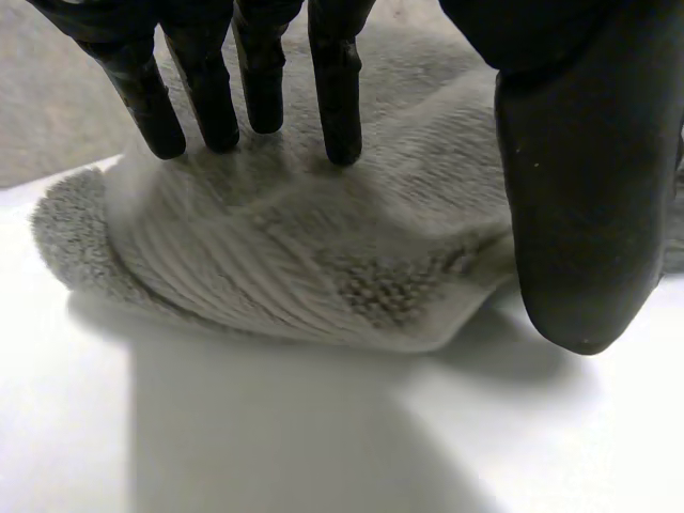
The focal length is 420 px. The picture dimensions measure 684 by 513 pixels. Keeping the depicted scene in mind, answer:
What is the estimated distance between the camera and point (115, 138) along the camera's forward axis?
0.543m

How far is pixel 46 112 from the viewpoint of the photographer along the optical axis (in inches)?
19.79

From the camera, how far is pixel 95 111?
0.523 m

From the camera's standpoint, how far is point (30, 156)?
1.677 feet

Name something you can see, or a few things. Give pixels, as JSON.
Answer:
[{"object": "cloth", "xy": [311, 268]}]

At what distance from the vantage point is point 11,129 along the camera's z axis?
494 mm

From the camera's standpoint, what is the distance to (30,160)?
51.2 centimetres

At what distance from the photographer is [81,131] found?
1.723 feet

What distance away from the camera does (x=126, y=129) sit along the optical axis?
54.5 cm
